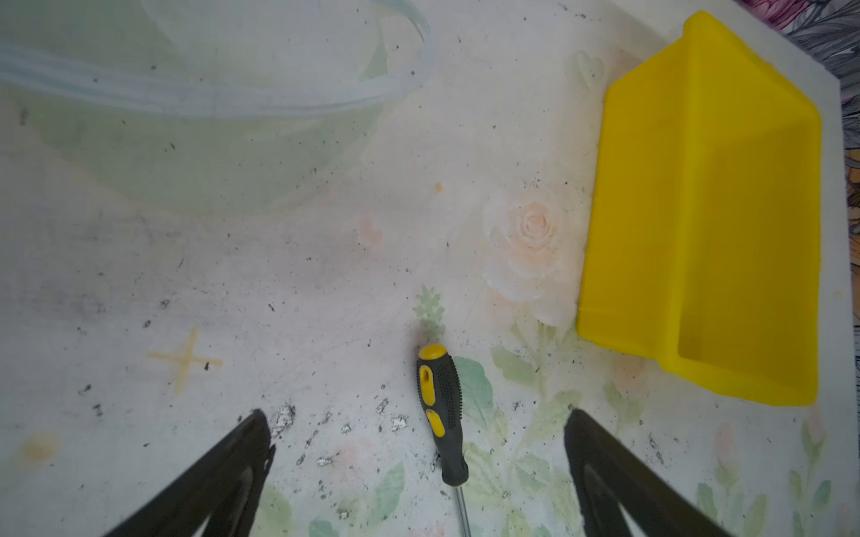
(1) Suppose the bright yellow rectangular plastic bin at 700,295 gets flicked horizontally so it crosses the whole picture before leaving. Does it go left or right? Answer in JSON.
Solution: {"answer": "left"}
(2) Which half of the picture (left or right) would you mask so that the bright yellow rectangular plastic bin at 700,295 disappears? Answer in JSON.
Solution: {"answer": "right"}
